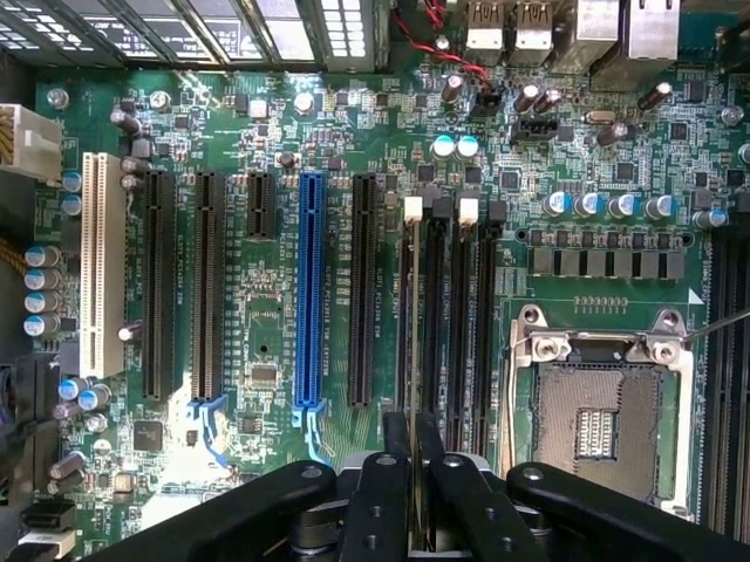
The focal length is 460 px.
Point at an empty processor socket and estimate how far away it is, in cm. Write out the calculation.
Position in the image: (599, 411)
Endpoints: (537, 427), (656, 433)
Apparent size = √((656 − 537)² + (433 − 427)²) = 119 px
Actual size ≈ 4.8 cm
Distance = focal length × actual size ÷ apparent size = 460 × 4.8 ÷ 119 = 18.6 cm
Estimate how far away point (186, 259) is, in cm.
18.7
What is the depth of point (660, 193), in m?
0.18
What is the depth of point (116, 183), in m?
0.18
